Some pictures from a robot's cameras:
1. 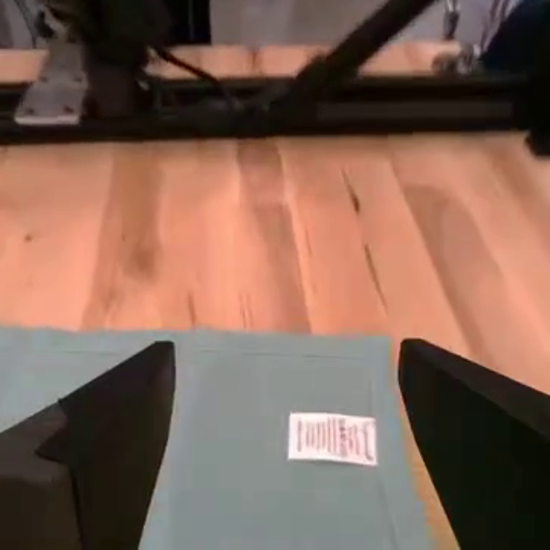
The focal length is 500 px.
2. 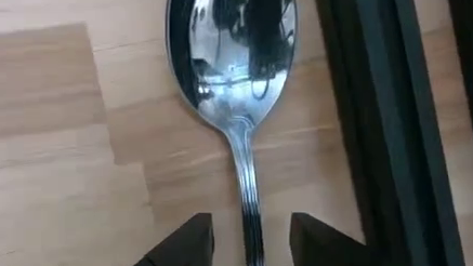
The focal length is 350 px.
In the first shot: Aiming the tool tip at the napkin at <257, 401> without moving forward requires 0.005 m to the left and 0.091 m down.
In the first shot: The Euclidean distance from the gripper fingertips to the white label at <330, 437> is 0.149 m.
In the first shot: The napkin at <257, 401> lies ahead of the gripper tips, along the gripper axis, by 0.124 m.
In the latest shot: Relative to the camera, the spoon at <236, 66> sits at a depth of 0.101 m.
